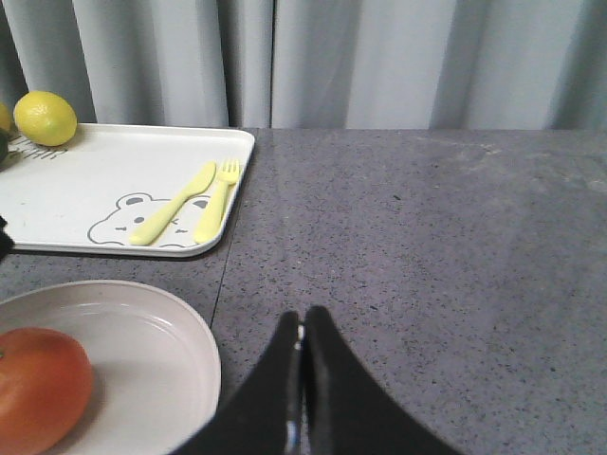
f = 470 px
- distance from camera to pixel (214, 224): 440 millimeters
- distance from camera to pixel (494, 203): 501 millimeters
- distance from camera to pixel (433, 392): 302 millimeters
- distance from camera to pixel (145, 201): 487 millimeters
- distance from camera to pixel (54, 179): 525 millimeters
